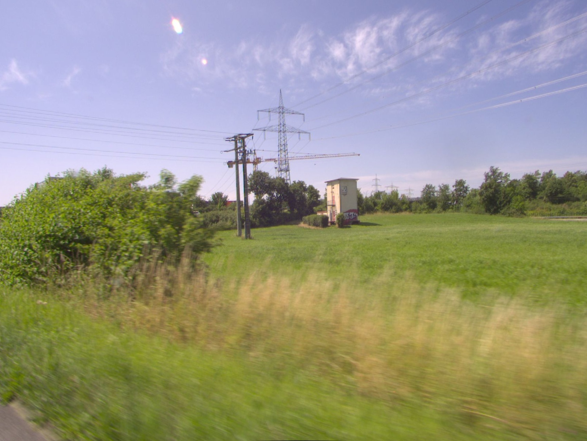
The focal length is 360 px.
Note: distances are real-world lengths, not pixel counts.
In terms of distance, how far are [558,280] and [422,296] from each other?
5.96 m

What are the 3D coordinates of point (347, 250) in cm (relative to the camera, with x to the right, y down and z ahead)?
(398, 215, 2654)

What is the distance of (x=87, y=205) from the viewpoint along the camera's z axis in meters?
9.84

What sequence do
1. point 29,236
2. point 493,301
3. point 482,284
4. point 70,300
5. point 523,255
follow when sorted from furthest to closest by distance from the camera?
point 523,255, point 482,284, point 493,301, point 29,236, point 70,300

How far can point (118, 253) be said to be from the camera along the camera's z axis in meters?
7.84

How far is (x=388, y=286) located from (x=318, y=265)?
5.37 meters

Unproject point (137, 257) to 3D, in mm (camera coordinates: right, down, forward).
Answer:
(-3043, 701, 7067)

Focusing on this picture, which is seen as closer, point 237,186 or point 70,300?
point 70,300

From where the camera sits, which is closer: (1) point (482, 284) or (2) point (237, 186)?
(1) point (482, 284)

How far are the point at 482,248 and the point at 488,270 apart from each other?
36.7ft

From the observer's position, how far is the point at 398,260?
20.8m

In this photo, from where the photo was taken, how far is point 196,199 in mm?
7604

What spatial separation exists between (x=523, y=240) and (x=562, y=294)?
21.1 meters

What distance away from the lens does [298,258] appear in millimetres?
22437

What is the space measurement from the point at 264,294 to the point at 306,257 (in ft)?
28.3

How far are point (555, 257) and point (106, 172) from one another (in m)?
24.3

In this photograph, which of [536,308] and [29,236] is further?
[536,308]

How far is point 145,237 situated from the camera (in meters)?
7.43

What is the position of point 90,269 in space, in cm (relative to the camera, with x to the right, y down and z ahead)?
(-443, 103, 790)

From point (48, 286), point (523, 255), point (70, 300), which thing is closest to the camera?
point (70, 300)

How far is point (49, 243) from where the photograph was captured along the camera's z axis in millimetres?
8746

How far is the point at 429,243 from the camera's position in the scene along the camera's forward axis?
31664 millimetres

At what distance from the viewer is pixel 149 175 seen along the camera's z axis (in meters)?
11.1
